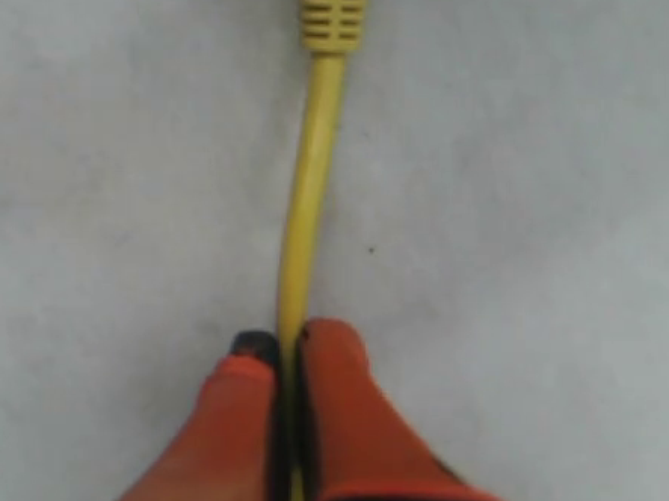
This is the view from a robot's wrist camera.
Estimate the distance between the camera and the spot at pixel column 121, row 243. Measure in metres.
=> I'd say 0.131 m.
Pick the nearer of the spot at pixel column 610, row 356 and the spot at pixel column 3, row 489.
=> Should be the spot at pixel column 3, row 489.
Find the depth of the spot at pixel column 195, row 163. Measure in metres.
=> The depth is 0.130 m.
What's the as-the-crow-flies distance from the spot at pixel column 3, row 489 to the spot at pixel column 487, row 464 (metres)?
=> 0.096 m
